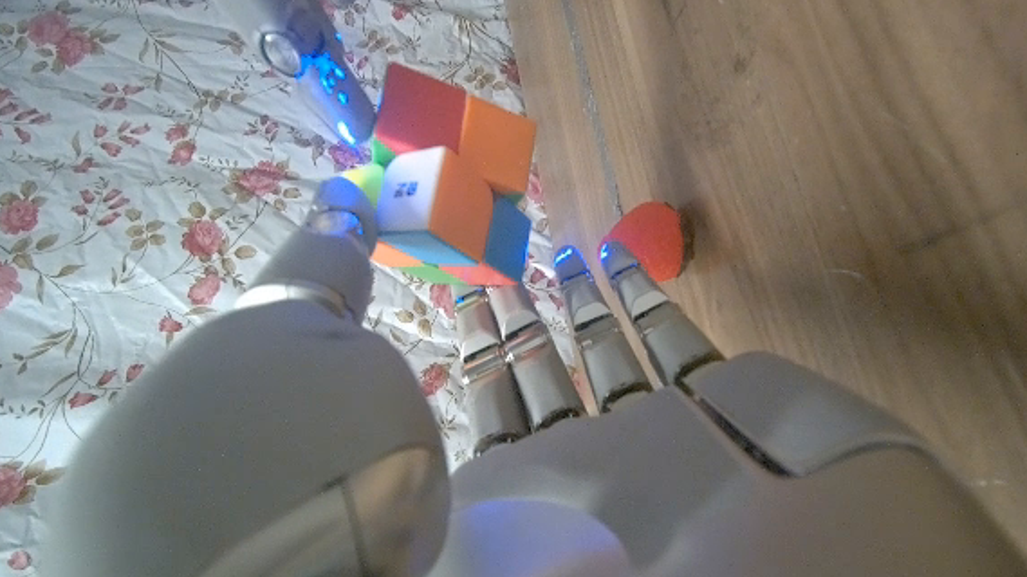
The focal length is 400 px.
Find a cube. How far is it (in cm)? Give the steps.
Location: (435, 206)
Opposite edges: (381, 194), (491, 216)
Size in the image = sqrt((491 - 381)^2 + (216 - 194)^2) = 112 px
True size ≈ 3.2 cm
Distance = focal length * true size / size in the image = 400 * 3.2 / 112 = 11.4 cm
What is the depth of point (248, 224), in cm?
52.9
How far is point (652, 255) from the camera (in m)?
0.208
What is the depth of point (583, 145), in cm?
36.6
